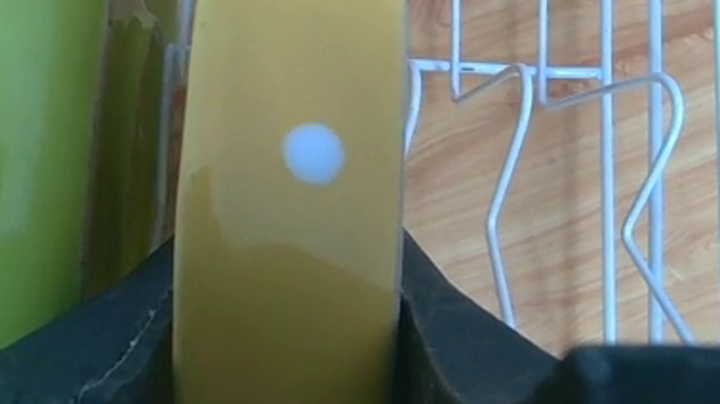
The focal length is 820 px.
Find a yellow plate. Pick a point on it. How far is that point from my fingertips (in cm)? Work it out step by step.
Where the fingertips would meet: at (296, 231), depth ≈ 14.9 cm
Yellow plate: at (288, 233), depth ≈ 8.8 cm
Ahead = object depth - fingertip depth = 8.8 - 14.9 = -6.1 cm
Right of the fingertips ≈ 0.2 cm
Down from the fingertips ≈ -0.7 cm
Straight-line distance = sqrt(ahead^2 + right^2 + down^2) = sqrt((-6.1)^2 + 0.2^2 + (-0.7)^2) = 6.1 cm
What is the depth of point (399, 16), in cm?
9.7
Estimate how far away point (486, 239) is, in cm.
28.4
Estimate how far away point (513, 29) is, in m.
0.297
